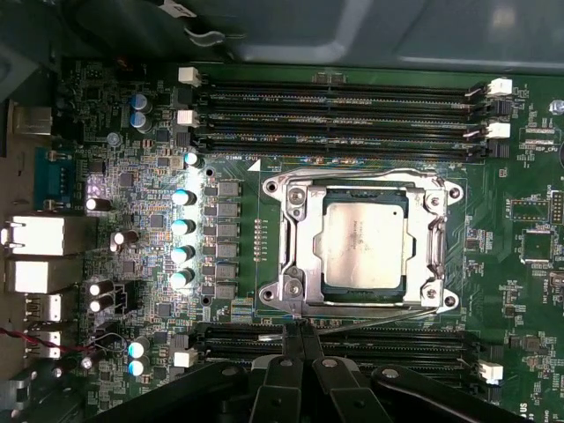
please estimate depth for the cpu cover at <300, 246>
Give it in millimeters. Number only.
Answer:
174
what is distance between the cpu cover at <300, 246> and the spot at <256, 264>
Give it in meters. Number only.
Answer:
0.025
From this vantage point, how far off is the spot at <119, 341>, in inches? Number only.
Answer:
7.1
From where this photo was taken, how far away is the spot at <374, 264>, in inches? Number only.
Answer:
6.8
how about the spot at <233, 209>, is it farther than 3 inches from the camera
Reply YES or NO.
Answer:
YES
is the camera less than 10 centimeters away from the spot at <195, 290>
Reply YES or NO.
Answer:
NO
